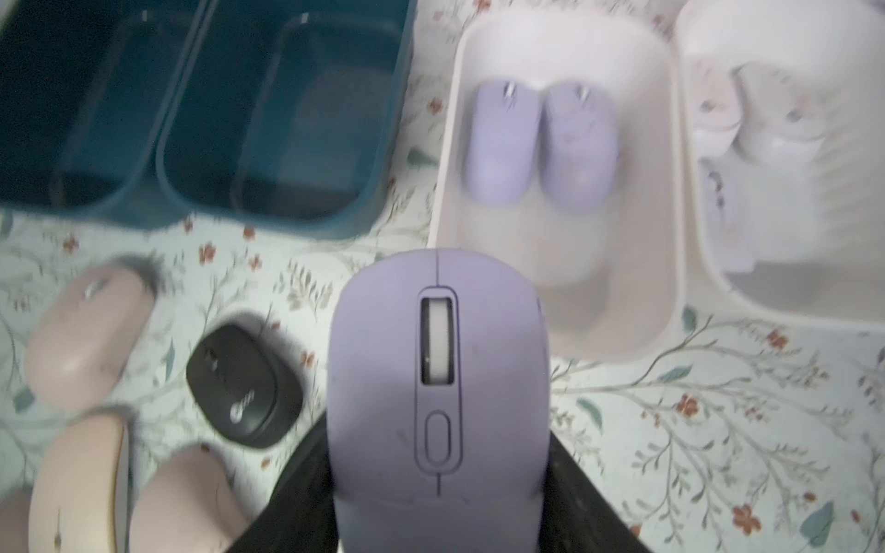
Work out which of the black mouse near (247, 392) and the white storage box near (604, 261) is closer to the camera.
The black mouse is nearer the lens.
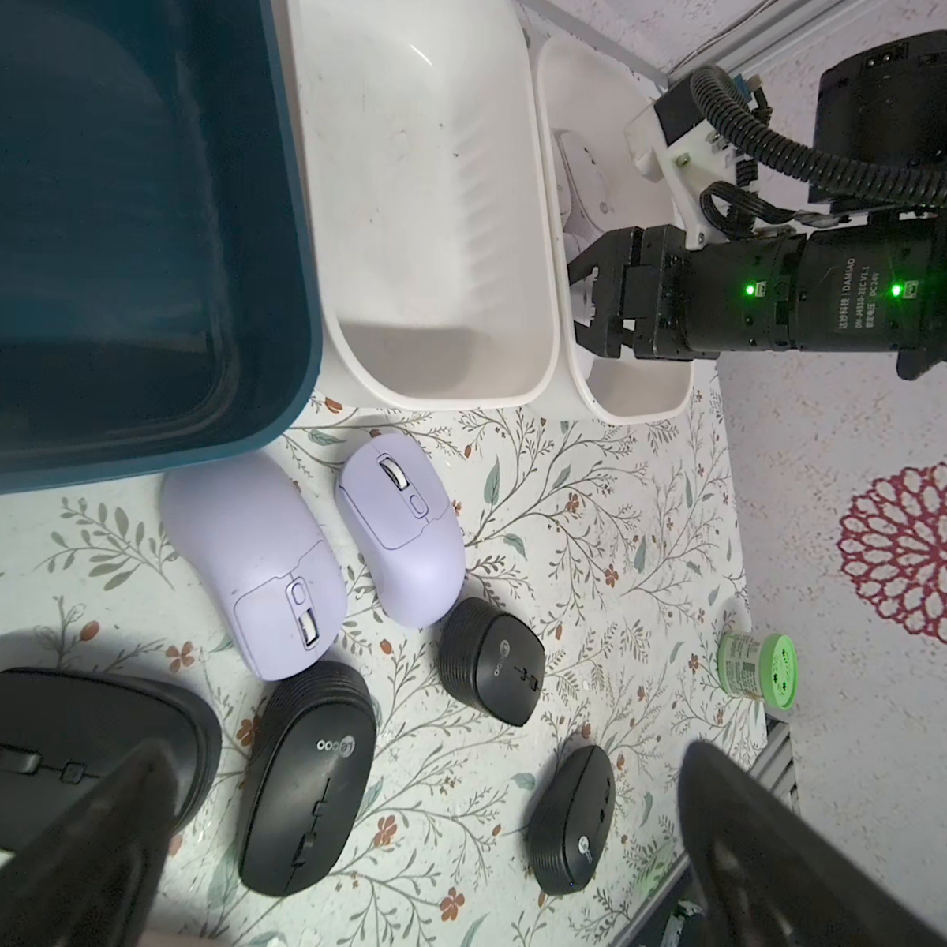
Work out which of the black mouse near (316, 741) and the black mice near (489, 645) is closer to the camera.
The black mouse is nearer the lens.
